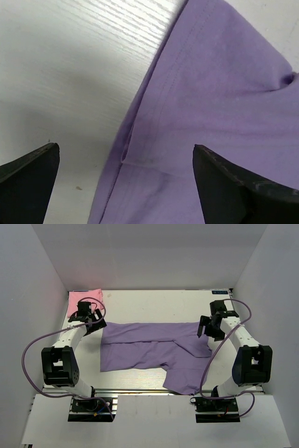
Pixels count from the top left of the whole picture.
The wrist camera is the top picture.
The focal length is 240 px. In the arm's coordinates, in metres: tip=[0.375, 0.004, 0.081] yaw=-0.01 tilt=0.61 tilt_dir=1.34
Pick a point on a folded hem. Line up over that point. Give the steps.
Folded hem: pixel (155, 102)
Spot straight below the gripper: (116, 119)
Error right in the image ≈ 0.035 m
Error up in the image ≈ 0.014 m
Image right, in the arm's axes = (cos(yaw), sin(yaw)) = (cos(-0.01), sin(-0.01)) = (1.000, -0.010)
Image up, in the arm's axes = (-sin(yaw), cos(yaw)) = (0.010, 1.000)
Move = error right × image right + error up × image up = 0.035 × (1.000, -0.010) + 0.014 × (0.010, 1.000) = (0.035, 0.014) m
Target = tip + move = (0.375, 0.004) + (0.035, 0.014) = (0.410, 0.018) m
Length of the move = √(0.035² + 0.014²) = 0.038 m
Lined up already (within 0.02 m)? 0.038 ≥ 0.02, so no
